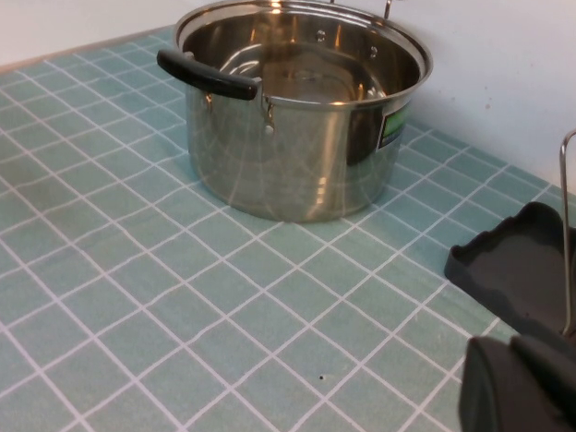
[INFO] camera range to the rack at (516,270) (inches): 19
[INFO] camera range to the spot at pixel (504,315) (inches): 17
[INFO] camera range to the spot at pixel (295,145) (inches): 18
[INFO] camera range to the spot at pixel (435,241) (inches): 20
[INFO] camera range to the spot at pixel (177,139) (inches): 23
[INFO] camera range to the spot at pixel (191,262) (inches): 18
